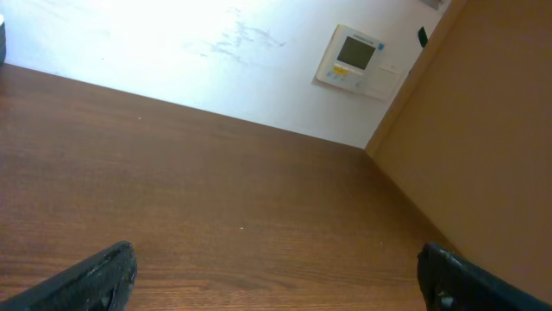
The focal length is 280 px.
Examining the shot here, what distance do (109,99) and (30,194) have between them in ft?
0.87

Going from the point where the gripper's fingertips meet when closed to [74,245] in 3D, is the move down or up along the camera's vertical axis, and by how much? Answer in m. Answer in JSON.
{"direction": "down", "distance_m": 0.049}

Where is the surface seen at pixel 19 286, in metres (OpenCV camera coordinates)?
(-0.195, 0.101, 0.213)

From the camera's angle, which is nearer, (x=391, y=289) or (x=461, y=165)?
(x=391, y=289)

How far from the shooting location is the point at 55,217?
0.27 m

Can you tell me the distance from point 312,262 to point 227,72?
1.351ft

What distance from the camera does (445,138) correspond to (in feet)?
1.92

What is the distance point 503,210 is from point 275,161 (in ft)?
1.29

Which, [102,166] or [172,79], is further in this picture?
[172,79]

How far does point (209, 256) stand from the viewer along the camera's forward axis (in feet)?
0.99

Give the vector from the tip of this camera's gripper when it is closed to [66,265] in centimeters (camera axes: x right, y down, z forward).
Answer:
(-17.8, 6.1, 14.3)

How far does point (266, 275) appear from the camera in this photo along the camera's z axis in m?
0.31

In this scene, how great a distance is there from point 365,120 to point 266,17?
1.225 ft

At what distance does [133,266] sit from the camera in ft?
0.31

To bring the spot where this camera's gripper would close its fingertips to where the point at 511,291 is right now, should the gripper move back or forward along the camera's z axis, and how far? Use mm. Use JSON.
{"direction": "back", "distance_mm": 33}

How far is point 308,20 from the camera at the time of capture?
1.868ft

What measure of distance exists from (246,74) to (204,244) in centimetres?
39.4

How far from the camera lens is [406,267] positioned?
41.5cm

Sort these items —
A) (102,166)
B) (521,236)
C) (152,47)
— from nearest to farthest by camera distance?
(102,166), (521,236), (152,47)

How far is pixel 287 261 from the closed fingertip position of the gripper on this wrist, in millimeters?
261

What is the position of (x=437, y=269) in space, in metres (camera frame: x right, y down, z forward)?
(0.049, 0.034, 0.083)

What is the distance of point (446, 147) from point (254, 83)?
16.79 inches

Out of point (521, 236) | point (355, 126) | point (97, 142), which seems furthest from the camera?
point (355, 126)

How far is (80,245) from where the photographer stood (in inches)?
10.13

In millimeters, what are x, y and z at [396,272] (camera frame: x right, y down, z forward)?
(175, 168, 397)

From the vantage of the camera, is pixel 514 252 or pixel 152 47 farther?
pixel 152 47

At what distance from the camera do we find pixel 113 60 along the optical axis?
51.8 cm
